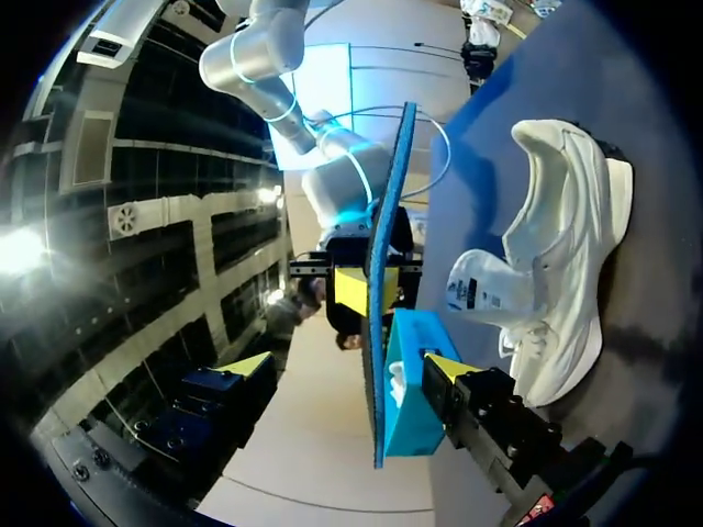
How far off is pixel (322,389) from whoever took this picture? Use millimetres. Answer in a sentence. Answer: The depth of pixel (322,389) is 2309 millimetres.
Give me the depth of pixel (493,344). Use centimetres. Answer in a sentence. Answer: Looking through the camera, pixel (493,344) is about 33.7 centimetres away.
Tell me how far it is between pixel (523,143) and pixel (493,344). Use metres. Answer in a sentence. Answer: The straight-line distance between pixel (523,143) and pixel (493,344) is 0.331 metres.
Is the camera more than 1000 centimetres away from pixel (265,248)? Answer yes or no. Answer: no
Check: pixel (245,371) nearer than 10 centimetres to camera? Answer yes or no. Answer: yes
